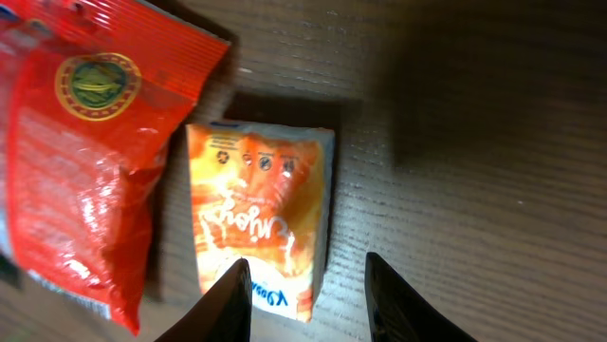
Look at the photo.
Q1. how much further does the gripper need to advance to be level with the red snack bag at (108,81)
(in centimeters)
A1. 4.4 cm

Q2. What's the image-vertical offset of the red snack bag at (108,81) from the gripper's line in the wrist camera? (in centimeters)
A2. 5.4 cm up

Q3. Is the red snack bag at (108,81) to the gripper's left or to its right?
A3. Left

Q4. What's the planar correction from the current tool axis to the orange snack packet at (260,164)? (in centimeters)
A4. 1.4 cm to the left; 2.9 cm up

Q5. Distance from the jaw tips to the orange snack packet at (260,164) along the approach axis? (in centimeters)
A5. 2.3 cm

